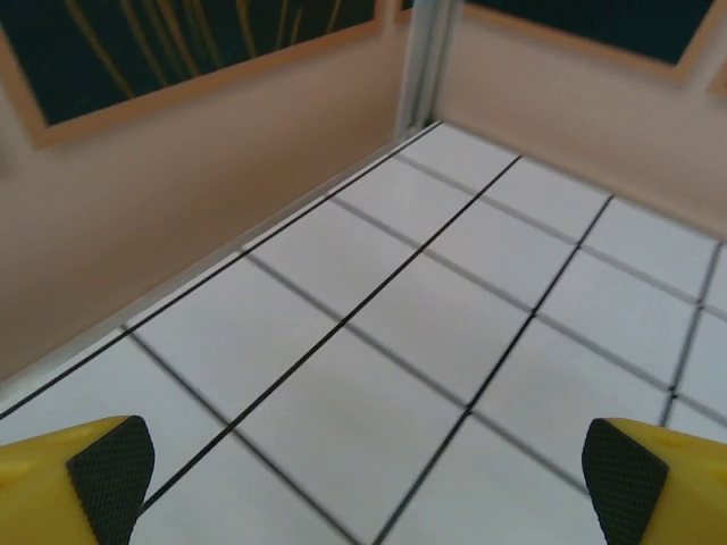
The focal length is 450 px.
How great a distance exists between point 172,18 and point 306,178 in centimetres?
18.0

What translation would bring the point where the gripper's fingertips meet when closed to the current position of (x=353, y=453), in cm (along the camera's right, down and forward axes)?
(-0.6, 6.6, 15.7)

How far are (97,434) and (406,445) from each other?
0.663 feet

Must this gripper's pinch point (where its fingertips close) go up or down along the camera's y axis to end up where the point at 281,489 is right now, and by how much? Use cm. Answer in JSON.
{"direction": "down", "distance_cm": 7.8}

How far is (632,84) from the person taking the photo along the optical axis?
1.370ft

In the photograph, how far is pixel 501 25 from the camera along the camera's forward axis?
461 mm

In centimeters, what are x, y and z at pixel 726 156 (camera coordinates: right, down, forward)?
(33.0, -10.8, 40.3)

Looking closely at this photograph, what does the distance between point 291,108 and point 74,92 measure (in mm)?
175

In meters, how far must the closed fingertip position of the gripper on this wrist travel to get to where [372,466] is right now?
0.17

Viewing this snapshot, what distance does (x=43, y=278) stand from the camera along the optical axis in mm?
279

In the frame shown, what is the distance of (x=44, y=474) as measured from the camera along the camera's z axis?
2.70 inches

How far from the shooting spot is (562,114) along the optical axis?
46.8 cm

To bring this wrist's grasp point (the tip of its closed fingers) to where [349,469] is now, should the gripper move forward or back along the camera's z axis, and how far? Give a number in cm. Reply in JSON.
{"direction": "forward", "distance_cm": 15.0}

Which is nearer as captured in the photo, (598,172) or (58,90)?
(58,90)

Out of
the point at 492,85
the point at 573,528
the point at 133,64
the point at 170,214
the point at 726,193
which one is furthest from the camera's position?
the point at 492,85

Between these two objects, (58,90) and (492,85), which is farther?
(492,85)

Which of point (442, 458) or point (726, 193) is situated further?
point (726, 193)

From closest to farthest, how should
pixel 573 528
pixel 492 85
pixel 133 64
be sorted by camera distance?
pixel 573 528
pixel 133 64
pixel 492 85

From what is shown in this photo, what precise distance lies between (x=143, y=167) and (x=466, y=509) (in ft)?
0.95

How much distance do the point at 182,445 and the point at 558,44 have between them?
475mm

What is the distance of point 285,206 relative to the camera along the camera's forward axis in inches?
16.44

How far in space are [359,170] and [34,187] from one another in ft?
0.90

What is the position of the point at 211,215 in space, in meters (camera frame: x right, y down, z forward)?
(-0.120, -0.048, 0.361)

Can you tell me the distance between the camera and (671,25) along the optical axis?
14.95 inches

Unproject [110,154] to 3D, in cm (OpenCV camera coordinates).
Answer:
(-16.0, -7.7, 28.4)

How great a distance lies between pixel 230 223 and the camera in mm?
376

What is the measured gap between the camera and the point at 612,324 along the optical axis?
331 millimetres
